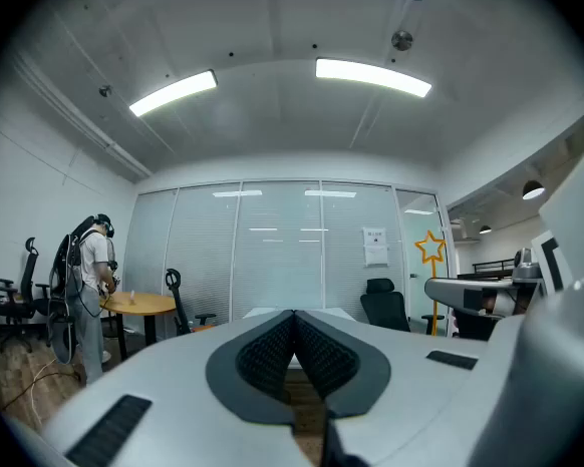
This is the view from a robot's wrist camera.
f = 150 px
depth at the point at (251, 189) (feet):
6.7
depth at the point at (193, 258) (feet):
6.1
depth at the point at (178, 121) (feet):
6.9
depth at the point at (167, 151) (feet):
7.7
